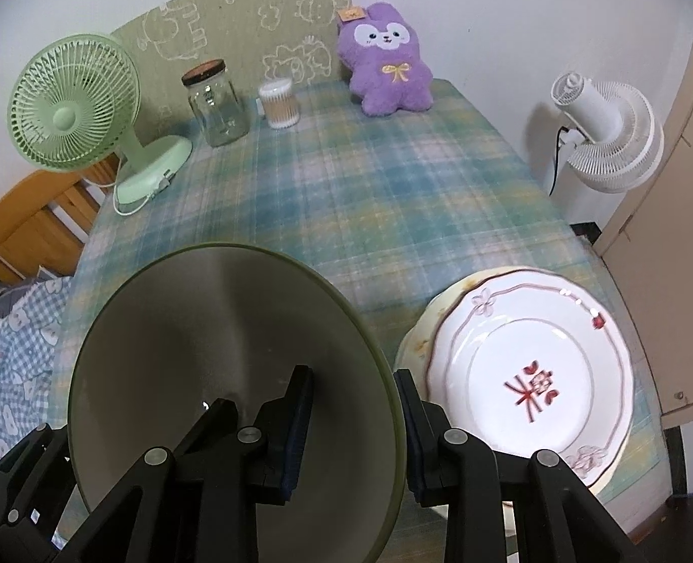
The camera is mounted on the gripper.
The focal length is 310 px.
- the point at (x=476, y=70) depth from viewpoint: 517 millimetres
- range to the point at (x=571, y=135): 486 millimetres
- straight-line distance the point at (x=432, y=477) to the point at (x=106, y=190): 806 millimetres
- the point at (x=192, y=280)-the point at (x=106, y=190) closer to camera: the point at (x=192, y=280)
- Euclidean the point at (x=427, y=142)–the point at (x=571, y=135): 398 millimetres
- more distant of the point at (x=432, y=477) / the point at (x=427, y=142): the point at (x=427, y=142)
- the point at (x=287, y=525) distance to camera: 92 millimetres
